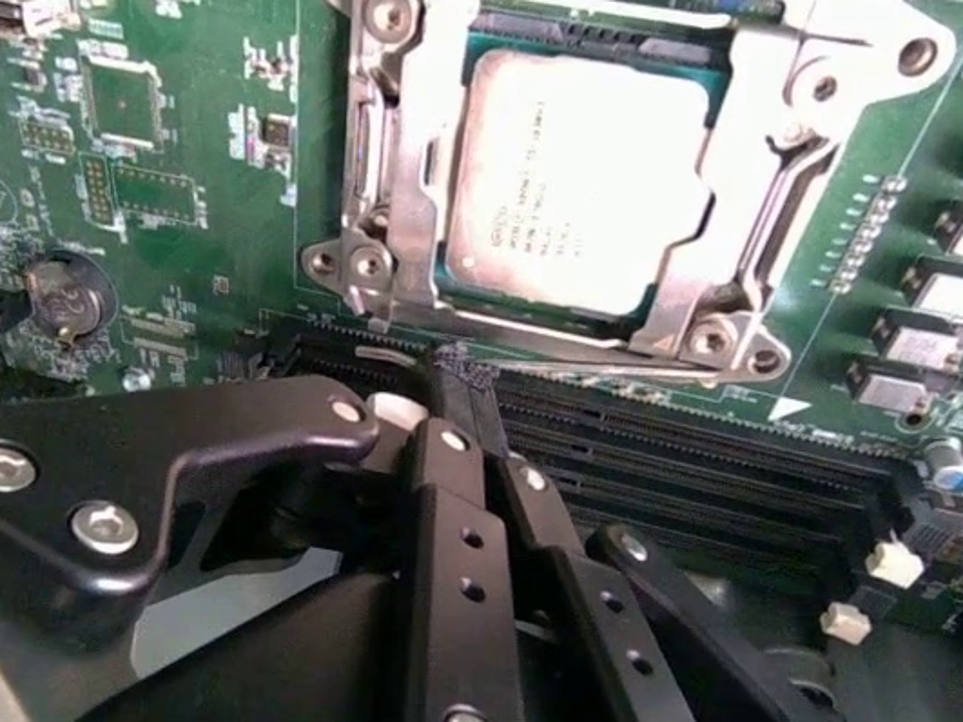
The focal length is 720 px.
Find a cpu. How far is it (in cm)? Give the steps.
Location: (579, 182)
Endpoints: (460, 165), (706, 207)
Size in the image = √((706 − 460)² + (207 − 165)²) = 250 px
Real size ≈ 4.4 cm
Distance = focal length × real size ÷ size in the image = 720 × 4.4 ÷ 250 = 12.7 cm
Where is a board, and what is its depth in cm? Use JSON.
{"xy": [182, 218], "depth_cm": 16.1}
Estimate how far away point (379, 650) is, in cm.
7.8
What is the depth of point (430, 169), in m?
0.132
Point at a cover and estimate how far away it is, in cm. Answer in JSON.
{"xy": [394, 164], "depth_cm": 13.5}
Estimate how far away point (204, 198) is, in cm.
15.7
